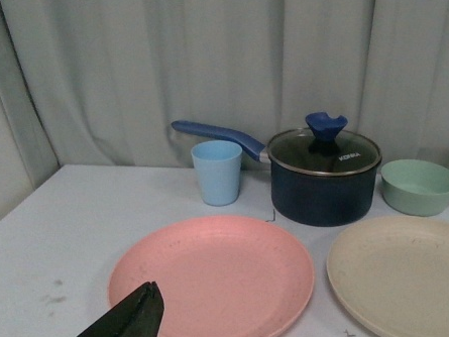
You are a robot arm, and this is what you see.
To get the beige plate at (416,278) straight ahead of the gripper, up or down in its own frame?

Shift down.

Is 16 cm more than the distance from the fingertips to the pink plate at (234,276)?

no

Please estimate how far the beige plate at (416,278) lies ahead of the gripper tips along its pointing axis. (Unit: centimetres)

Around 28.9 cm forward.

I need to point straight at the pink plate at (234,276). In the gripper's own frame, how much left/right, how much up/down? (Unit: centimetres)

Move the gripper 6.3 cm to the left and 25.0 cm down.

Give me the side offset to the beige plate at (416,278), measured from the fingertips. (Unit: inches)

6.0 in to the right or so.

